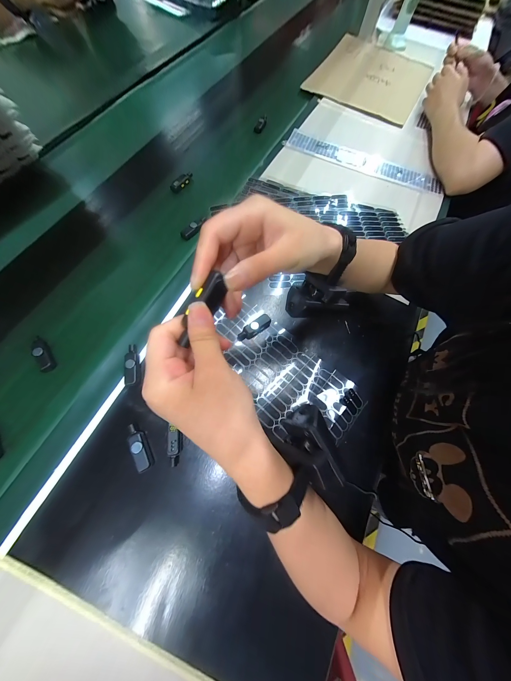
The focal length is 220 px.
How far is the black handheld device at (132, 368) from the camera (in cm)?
29.9
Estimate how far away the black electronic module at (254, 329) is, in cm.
33.3
